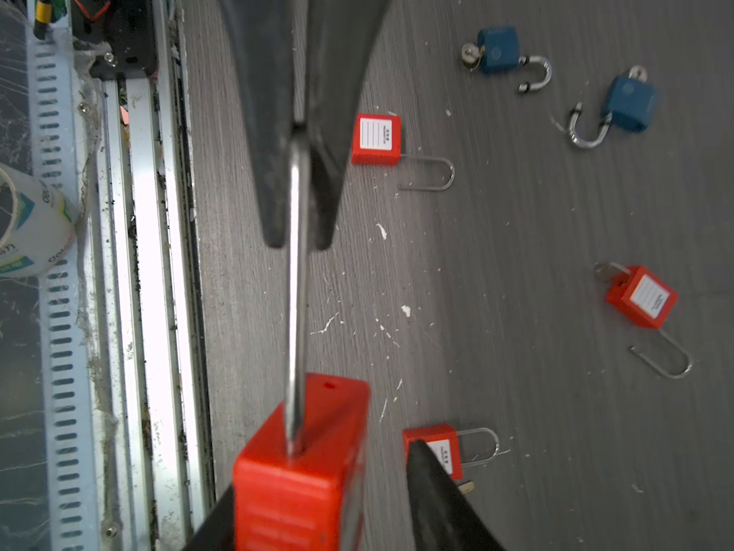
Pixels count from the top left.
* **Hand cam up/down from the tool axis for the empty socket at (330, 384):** up
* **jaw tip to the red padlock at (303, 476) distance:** 4.3 cm
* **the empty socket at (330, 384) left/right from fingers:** 0.3 cm to the left
